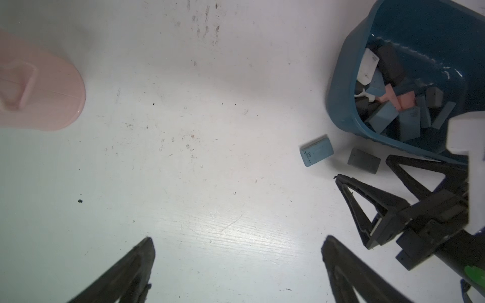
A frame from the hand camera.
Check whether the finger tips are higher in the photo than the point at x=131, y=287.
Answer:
Yes.
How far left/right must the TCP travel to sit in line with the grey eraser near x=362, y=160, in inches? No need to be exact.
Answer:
7 inches to the right.
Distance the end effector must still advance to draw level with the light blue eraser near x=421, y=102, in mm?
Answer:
Approximately 190 millimetres.
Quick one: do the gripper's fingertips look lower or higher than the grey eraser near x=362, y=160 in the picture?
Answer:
Lower.
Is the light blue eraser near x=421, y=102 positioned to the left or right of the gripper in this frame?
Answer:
Right.
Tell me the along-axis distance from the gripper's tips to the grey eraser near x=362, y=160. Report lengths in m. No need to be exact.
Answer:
Approximately 0.16 metres.
